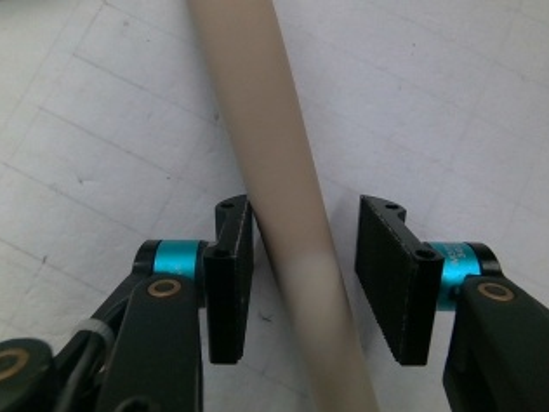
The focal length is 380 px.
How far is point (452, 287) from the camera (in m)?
0.069
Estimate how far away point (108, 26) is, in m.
0.115
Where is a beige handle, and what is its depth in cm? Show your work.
Location: (237, 23)
Edge pixels: (255, 215), (320, 196)
Span in the image = sqrt((320 - 255)^2 + (215 - 196)^2) = 68 px
Actual span: about 1.5 cm
Distance = focal length * actual span / span in the image = 380 * 1.5 / 68 = 8.4 cm
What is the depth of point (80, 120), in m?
0.112
